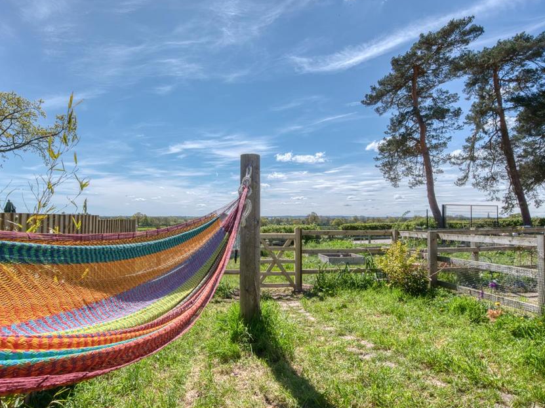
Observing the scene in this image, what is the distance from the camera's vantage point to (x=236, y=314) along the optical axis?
3325 mm

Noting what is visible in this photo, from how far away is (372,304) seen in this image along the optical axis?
4.39 meters

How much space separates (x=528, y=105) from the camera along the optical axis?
15.2 m

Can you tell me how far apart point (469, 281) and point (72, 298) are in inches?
201

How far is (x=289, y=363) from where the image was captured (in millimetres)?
2662

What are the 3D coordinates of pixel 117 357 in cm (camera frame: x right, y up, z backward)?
(-52, -51, -106)

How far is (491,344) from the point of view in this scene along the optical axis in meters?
2.97

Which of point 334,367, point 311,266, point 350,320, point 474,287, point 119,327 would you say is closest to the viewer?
point 119,327

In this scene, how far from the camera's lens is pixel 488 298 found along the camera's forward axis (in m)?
4.04

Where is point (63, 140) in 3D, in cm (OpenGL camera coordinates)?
(-122, 37, -185)

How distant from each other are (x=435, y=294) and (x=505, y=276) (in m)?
1.37

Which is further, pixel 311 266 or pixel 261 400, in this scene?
pixel 311 266

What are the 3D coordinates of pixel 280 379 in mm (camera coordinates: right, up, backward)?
(50, -1280, -2402)

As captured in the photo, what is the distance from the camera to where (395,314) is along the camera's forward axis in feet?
12.8

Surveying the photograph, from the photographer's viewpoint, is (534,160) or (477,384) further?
(534,160)

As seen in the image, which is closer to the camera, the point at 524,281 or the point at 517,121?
the point at 524,281

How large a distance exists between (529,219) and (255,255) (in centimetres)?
1617

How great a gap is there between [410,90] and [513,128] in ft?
18.8

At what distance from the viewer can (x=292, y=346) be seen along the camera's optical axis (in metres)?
2.92

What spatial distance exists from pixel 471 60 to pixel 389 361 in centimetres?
1501

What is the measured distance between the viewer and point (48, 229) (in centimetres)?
498

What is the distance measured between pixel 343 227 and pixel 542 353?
14399mm

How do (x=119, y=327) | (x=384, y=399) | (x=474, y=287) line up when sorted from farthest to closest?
(x=474, y=287)
(x=384, y=399)
(x=119, y=327)
